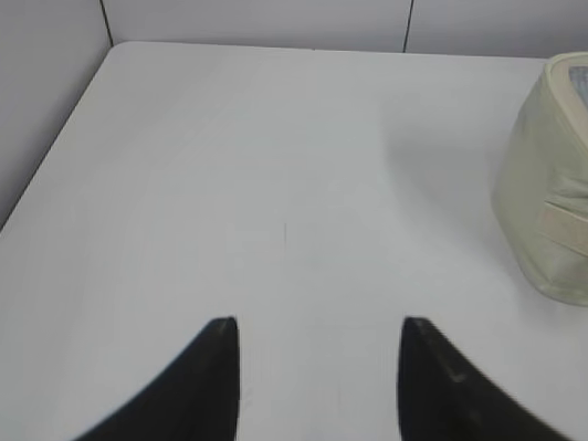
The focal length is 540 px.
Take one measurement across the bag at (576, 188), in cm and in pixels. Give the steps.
Actual size ≈ 19.7 cm
Opposite edges: (576, 53), (576, 303)
Size in pixels = 303 - 53 = 250 px
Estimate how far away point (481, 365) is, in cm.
39.8
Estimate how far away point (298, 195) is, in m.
0.520
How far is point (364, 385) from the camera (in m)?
0.384
